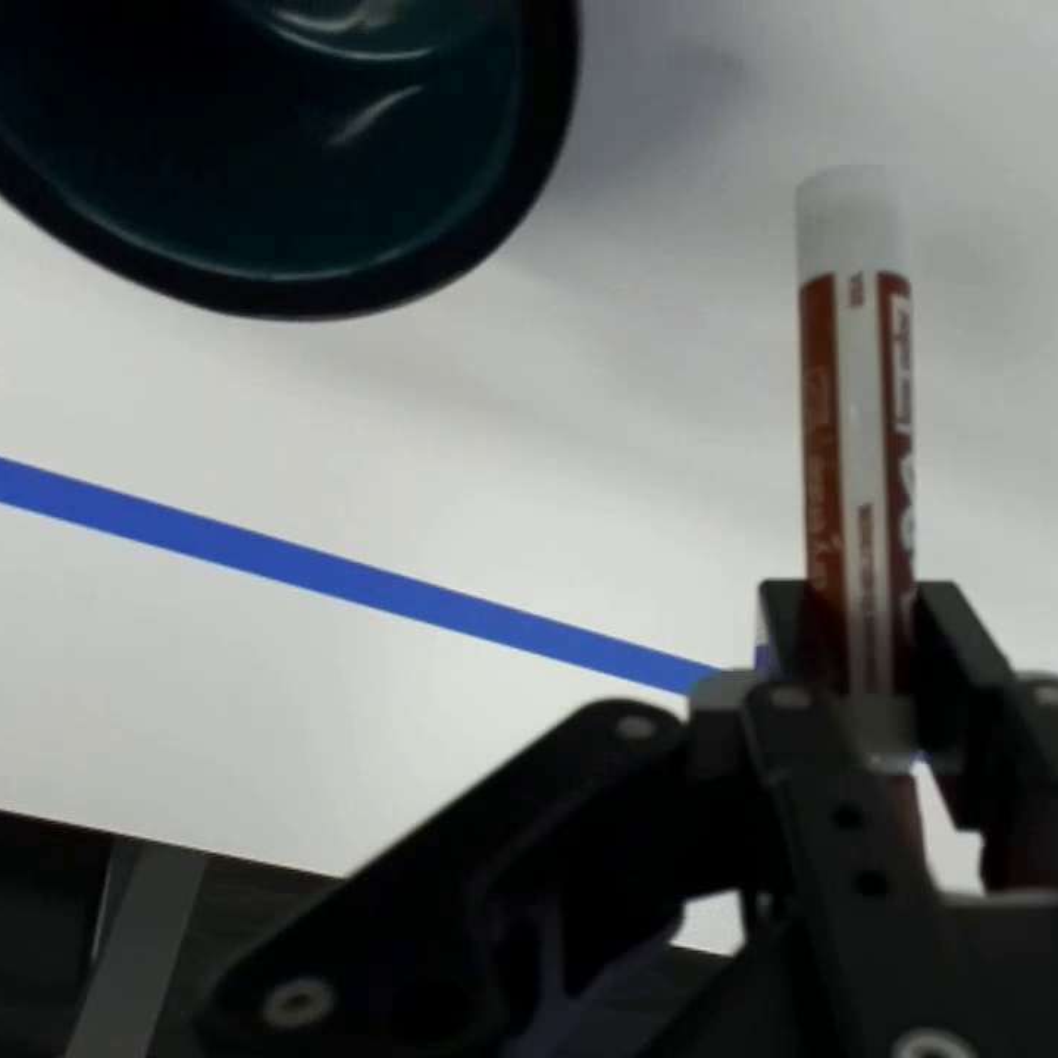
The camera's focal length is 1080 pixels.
Looking at the picture, what's the actual width of the marker at column 855, row 428?
0.017 m
Can you tell how far the marker at column 855, row 428 is from the camera?
1: 0.087 m
2: 0.165 m
3: 0.045 m
2: 0.165 m
